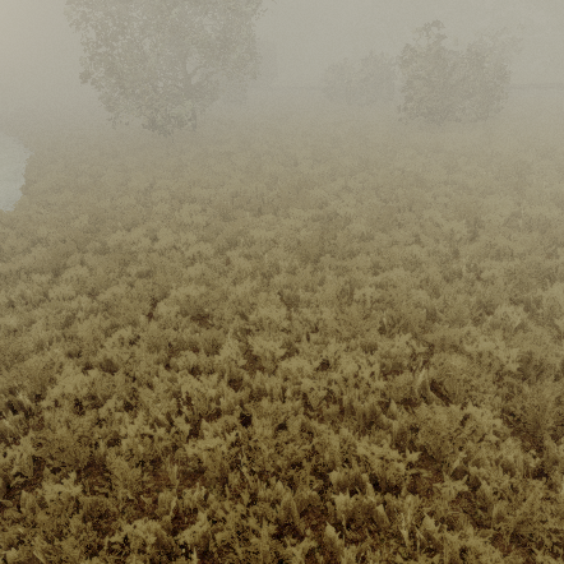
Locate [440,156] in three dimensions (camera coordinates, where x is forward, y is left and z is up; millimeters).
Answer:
(15872, -5904, 4788)

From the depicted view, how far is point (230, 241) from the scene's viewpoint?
10.5 metres

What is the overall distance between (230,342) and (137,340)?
6.06ft

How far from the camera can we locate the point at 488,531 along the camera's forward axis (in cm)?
418

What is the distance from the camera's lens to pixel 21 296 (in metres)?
8.48

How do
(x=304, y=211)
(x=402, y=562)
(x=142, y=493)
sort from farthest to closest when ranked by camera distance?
(x=304, y=211) → (x=142, y=493) → (x=402, y=562)

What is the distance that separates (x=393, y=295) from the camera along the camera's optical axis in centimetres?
729

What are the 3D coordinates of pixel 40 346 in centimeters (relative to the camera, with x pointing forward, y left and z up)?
(701, 437, -115)

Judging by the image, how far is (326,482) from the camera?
15.8ft

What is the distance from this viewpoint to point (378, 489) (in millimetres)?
4755

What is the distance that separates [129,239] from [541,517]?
9278mm

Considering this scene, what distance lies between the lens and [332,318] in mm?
6830

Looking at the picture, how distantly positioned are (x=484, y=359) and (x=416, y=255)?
3.17m

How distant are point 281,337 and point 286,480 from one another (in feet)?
7.47

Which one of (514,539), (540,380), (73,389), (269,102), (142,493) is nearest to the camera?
(514,539)

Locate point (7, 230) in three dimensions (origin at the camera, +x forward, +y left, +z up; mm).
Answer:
(11051, 7977, 1511)

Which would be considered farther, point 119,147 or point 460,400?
point 119,147

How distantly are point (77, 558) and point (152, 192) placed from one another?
12.5m

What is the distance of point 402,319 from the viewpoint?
6.58 m

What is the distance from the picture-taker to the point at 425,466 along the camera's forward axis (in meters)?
5.00

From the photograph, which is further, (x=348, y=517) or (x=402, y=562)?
(x=348, y=517)

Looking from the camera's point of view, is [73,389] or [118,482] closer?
[118,482]
